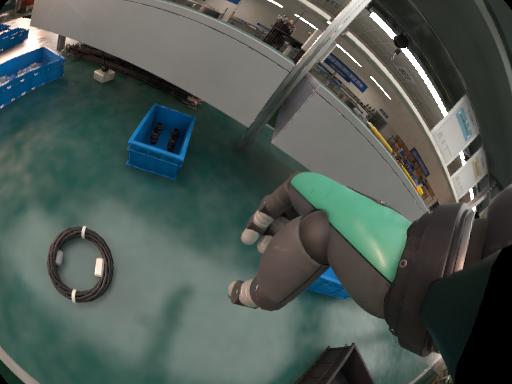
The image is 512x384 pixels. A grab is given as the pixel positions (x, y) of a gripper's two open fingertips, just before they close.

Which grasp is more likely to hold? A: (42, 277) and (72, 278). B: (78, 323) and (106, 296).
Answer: A

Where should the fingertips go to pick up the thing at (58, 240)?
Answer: [[92, 250], [106, 235]]

